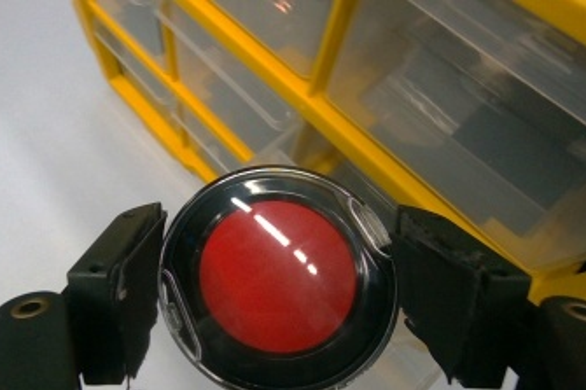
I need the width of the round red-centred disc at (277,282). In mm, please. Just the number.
33
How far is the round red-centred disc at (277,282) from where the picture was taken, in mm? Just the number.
80
